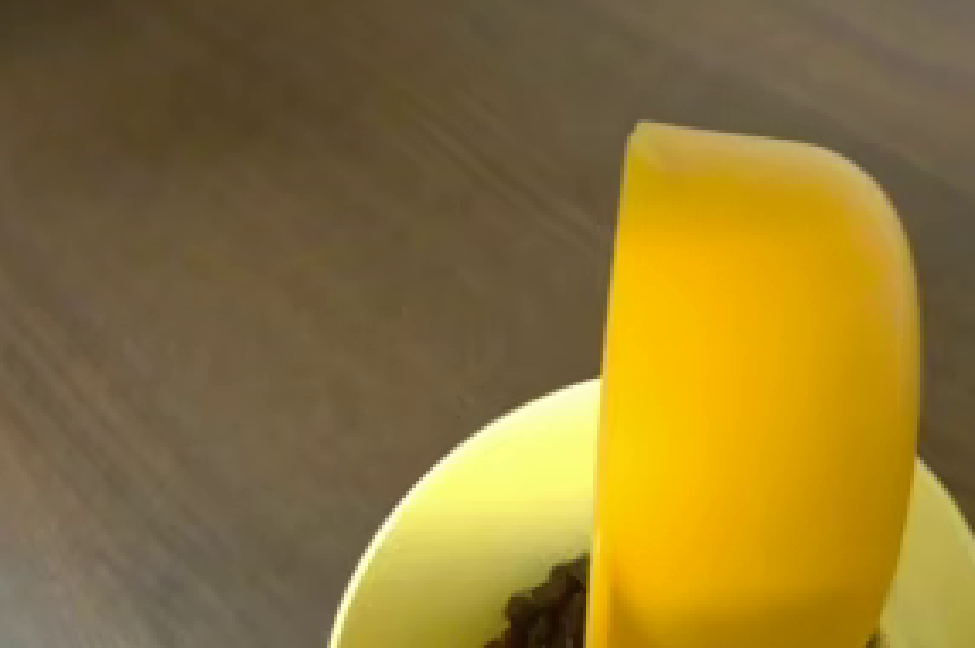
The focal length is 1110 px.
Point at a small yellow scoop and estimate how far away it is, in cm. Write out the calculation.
Position in the image: (761, 308)
Edge pixels: (598, 496), (904, 516)
Span in the image = sqrt((904 - 598)^2 + (516 - 496)^2) = 307 px
True span: about 2.8 cm
Depth = focal length * true span / span in the image = 1110 * 2.8 / 307 = 10.1 cm
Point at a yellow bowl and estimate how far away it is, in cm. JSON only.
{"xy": [489, 520], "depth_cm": 23.5}
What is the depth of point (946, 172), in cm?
36.1
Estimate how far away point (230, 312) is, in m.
0.394
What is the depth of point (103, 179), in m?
0.454
